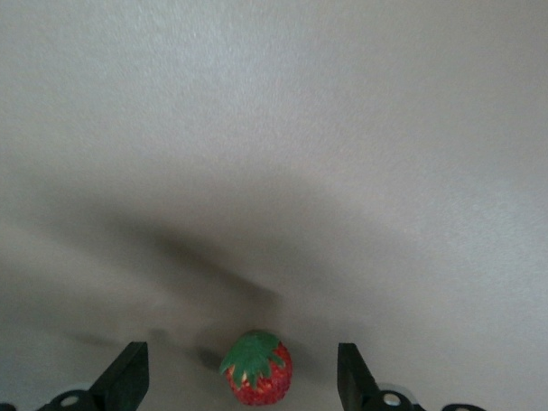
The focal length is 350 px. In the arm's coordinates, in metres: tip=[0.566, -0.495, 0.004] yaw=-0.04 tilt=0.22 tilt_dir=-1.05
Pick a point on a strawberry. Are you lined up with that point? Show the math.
Strawberry: at (257, 366)
Spot straight below the gripper: (243, 353)
Error right in the image ≈ 0.005 m
Error up in the image ≈ 0.002 m
Image right, in the arm's axes = (cos(yaw), sin(yaw)) = (cos(-0.04), sin(-0.04)) = (0.999, -0.040)
Image up, in the arm's axes = (-sin(yaw), cos(yaw)) = (0.040, 0.999)
Move = error right * image right + error up * image up = 0.005 * (0.999, -0.040) + 0.002 * (0.040, 0.999) = (0.005, 0.002) m
Target = tip + move = (0.566, -0.495) + (0.005, 0.002) = (0.571, -0.493) m
Distance to move = sqrt(0.005^2 + 0.002^2) = 0.005 m
Lined up (within 0.02 m)? 0.005 < 0.02, so yes
